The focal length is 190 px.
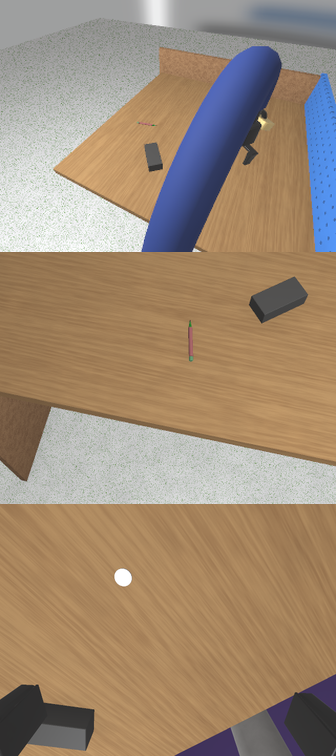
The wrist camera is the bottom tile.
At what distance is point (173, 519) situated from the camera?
7.31 inches

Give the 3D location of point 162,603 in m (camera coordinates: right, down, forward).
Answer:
(-0.006, -0.031, 0.222)

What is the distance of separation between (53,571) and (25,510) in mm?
56

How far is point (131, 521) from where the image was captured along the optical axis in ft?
0.612

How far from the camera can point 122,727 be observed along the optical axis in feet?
1.023

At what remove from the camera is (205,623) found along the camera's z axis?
0.762 feet

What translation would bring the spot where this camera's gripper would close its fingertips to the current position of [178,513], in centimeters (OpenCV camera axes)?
(1.1, -14.4, 9.8)

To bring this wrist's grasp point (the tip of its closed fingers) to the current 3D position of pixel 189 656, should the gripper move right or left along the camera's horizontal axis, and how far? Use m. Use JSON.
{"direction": "right", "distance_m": 0.029}

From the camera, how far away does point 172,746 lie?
332mm

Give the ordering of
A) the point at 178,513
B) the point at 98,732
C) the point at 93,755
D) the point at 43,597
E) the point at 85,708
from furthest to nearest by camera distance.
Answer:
the point at 93,755, the point at 98,732, the point at 85,708, the point at 43,597, the point at 178,513

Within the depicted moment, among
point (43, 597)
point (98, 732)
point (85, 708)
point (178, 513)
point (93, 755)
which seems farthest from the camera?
point (93, 755)

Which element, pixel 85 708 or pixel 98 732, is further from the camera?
pixel 98 732

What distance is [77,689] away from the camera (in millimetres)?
279

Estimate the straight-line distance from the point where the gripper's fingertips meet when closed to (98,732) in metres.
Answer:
0.291

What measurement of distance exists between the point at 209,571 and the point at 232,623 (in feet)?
0.226

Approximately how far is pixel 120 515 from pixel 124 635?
0.424ft

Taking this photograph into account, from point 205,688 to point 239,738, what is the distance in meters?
0.194

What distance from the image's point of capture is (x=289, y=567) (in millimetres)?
204

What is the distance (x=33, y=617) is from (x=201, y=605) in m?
0.200

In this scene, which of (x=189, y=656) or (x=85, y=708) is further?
(x=85, y=708)

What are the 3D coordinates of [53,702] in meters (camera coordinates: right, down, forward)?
(-0.172, 0.108, 0.289)

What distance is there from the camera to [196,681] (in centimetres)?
27.0

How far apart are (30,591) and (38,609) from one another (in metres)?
0.021

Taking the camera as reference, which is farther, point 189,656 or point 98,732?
point 98,732

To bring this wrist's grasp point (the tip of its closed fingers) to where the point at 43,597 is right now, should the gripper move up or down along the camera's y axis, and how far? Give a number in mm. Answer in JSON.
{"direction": "up", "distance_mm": 70}

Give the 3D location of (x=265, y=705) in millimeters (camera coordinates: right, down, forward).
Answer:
(147, 114, 290)

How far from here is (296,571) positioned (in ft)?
0.674
